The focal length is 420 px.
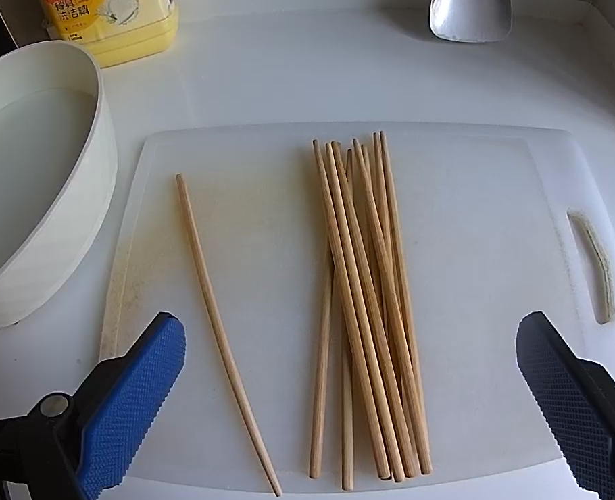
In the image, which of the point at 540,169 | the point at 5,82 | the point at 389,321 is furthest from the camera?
the point at 5,82

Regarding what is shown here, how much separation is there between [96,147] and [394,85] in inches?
10.51

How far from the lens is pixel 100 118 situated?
0.873 ft

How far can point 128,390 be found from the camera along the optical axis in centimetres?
8.3

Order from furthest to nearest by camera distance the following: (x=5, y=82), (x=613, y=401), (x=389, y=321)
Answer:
(x=5, y=82) → (x=389, y=321) → (x=613, y=401)

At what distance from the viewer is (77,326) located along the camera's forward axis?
0.28 meters

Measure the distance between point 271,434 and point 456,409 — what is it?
11.2 centimetres

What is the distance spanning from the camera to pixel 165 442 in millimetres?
231

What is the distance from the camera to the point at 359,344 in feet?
0.78

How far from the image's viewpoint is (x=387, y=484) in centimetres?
21.4

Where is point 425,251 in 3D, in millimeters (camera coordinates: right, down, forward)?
(80, 2, 276)

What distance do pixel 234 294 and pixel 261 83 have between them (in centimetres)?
21.2

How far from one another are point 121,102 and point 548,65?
1.538 ft

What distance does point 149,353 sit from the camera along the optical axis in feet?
0.31

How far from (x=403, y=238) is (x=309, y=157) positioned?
0.10 m

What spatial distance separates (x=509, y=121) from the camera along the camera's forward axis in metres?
0.34

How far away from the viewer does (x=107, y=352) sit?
258mm

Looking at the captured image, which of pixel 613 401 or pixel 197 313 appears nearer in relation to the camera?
pixel 613 401

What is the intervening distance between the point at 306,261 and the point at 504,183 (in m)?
0.17

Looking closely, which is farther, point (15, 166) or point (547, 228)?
point (15, 166)

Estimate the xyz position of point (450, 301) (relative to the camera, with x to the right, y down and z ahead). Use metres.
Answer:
(0.093, 0.035, 0.260)

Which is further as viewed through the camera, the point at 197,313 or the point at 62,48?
the point at 62,48

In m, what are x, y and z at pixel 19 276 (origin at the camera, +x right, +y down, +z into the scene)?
(-0.192, 0.022, 0.229)
